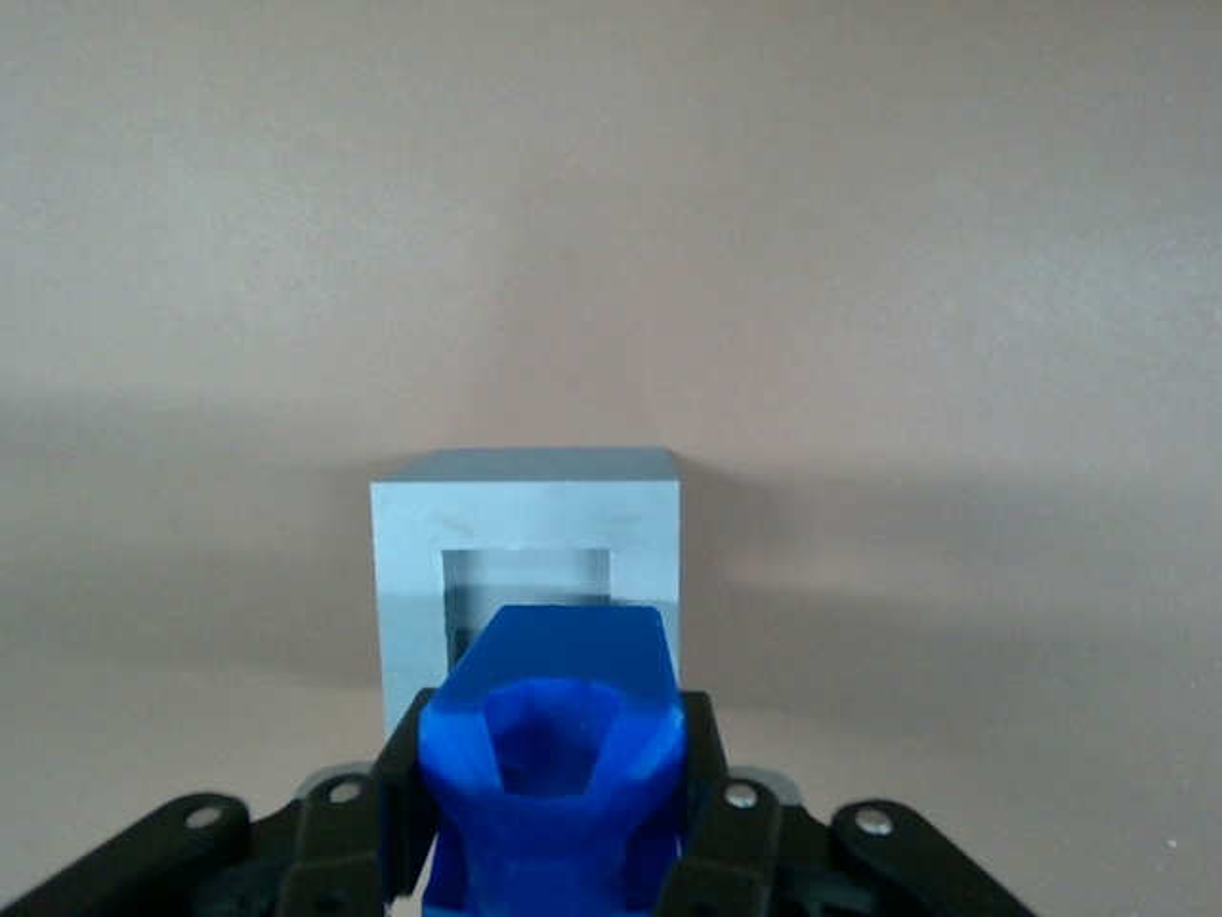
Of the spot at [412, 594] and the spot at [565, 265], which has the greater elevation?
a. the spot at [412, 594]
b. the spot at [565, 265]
a.
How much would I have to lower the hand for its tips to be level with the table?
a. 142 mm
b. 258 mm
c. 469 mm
a.
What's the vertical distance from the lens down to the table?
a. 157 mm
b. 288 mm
b.
